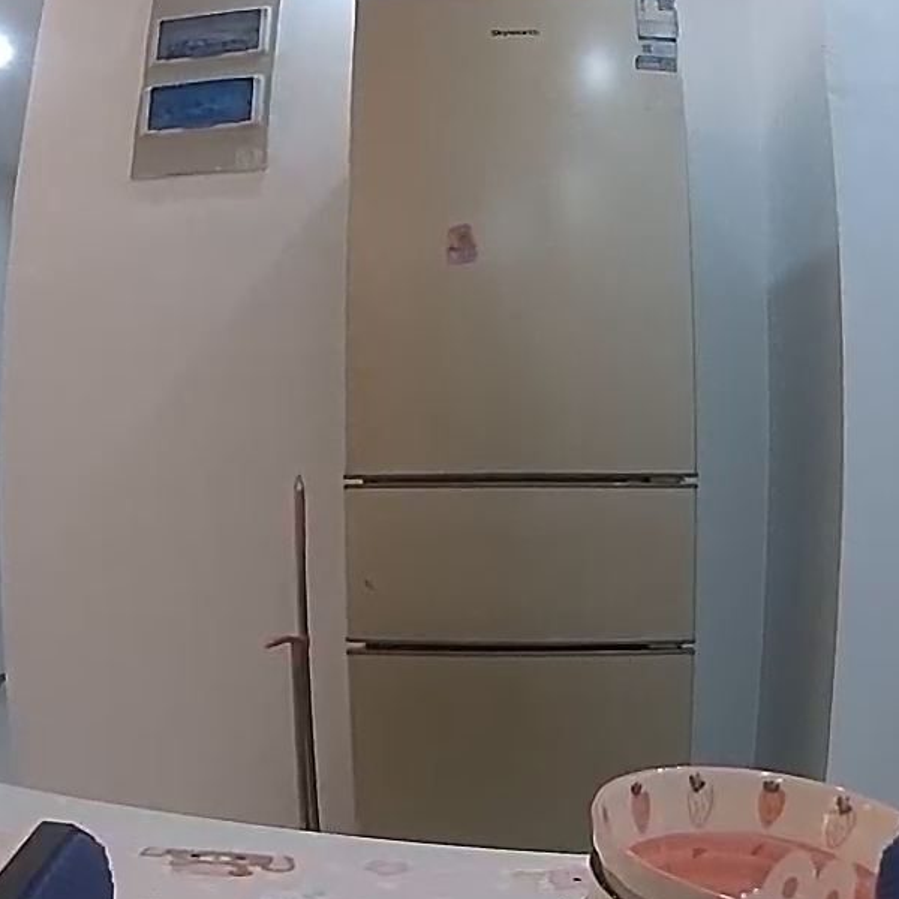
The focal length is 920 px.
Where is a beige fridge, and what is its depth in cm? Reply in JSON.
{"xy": [517, 150], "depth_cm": 130.7}
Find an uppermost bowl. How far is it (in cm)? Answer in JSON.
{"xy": [751, 860], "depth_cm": 32.6}
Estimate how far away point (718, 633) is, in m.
1.86
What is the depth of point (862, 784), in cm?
144.1
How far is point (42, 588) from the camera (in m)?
1.89
